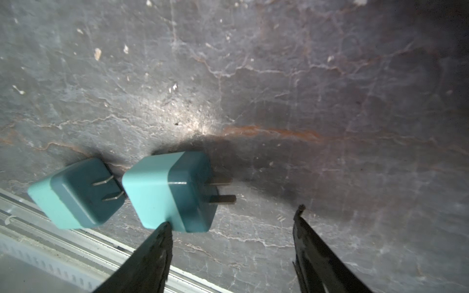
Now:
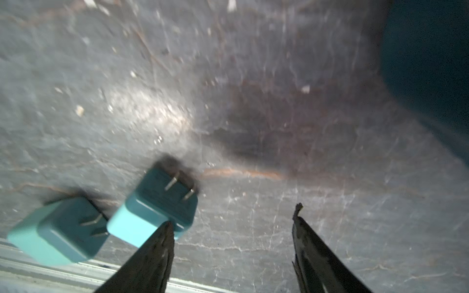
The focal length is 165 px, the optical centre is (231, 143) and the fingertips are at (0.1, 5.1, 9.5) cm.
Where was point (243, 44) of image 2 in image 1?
out of view
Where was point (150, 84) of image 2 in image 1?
[166, 14]
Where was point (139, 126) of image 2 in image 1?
[153, 70]
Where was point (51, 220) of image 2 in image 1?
[63, 173]
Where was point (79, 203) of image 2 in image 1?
[94, 163]
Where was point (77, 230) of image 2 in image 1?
[89, 190]
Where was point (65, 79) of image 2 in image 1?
[85, 16]
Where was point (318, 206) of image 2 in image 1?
[375, 187]
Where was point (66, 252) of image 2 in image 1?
[75, 213]
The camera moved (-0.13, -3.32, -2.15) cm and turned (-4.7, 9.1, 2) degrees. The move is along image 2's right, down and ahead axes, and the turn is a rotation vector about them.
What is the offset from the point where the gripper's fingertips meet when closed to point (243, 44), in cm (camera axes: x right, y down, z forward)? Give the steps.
In image 1: out of view, so can't triangulate
Depth by eye ≈ 8.2 cm
Right of the camera ≈ 0.6 cm
Down from the camera ≈ -4.6 cm
From the fingertips = (right, down, depth) − fingertips = (0.6, -4.6, 8.2) − (0.1, 5.1, 9.5) = (0.5, -9.7, -1.3) cm
If I closed now, would that point be between the fingertips? no
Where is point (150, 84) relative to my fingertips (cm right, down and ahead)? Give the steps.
In image 1: (166, 14)
Lens distortion: small
Without the rotation = (166, 14) rotated by (4.7, -9.1, -2) degrees = (121, -19)
Disparity in y = -19 − 84 = -103 px
Pixels from centre = -19 − 143 = -162 px
Depth = (focal length × move down − pixels from centre × move ahead) ÷ disparity = (165 × (-3.32) − (-162) × (-2.15)) ÷ (-103) = (-547.8 − 348.3) ÷ (-103) = -896.1 ÷ (-103) = 8.7 cm
Right of the camera ≈ -4.3 cm
Down from the camera ≈ -2.9 cm
From the fingertips = (right, down, depth) − fingertips = (-4.3, -2.9, 8.7) − (0.1, 5.1, 9.5) = (-4.4, -8.0, -0.8) cm
If I closed now, would that point be between the fingertips? no
